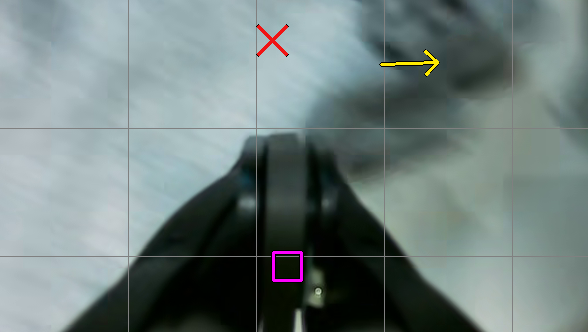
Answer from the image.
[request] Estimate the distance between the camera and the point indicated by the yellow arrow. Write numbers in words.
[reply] Seventeen centimetres.
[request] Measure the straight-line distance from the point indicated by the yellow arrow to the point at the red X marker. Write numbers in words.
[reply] Six centimetres.
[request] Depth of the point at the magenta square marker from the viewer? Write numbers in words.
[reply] Nine centimetres.
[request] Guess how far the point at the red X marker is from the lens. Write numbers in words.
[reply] Sixteen centimetres.
